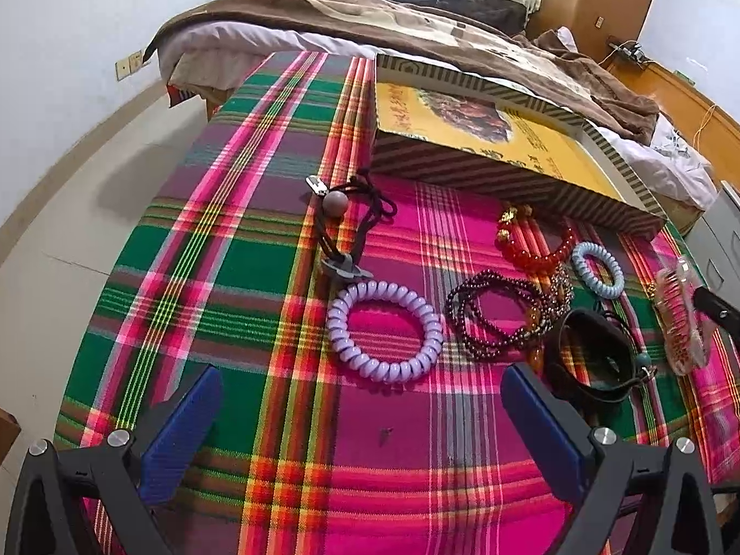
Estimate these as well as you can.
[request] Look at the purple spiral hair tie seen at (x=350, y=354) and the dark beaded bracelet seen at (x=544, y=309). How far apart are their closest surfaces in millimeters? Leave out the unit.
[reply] 11
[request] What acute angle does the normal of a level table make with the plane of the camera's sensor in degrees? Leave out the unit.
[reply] 51
